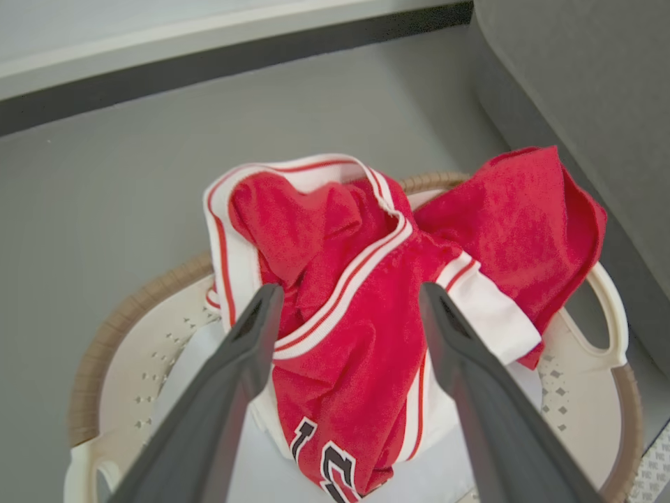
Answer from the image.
more distant: the spot at (21, 390) or the spot at (286, 86) ... The spot at (286, 86)
distance from camera to the spot at (245, 18) ... 35 cm
the spot at (397, 260) depth ... 22 cm
the spot at (396, 406) depth from viewpoint ... 20 cm
the spot at (92, 211) distance from viewpoint ... 32 cm
depth at the spot at (320, 392) ... 21 cm
